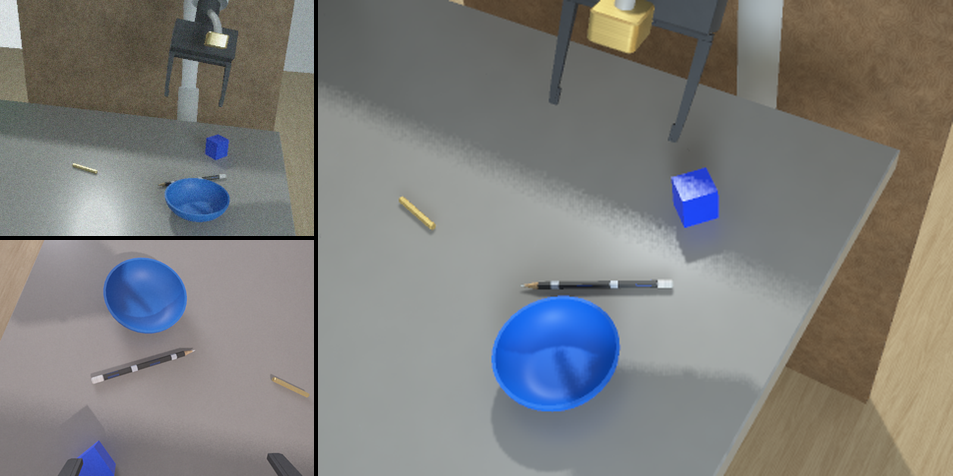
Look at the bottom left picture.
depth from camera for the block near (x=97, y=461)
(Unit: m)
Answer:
0.181
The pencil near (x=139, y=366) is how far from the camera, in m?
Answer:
0.243
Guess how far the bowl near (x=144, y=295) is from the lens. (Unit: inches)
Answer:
10.8
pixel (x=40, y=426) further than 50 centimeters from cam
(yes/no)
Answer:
no
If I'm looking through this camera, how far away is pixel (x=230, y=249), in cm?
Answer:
32.8
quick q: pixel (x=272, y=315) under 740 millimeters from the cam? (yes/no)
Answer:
yes
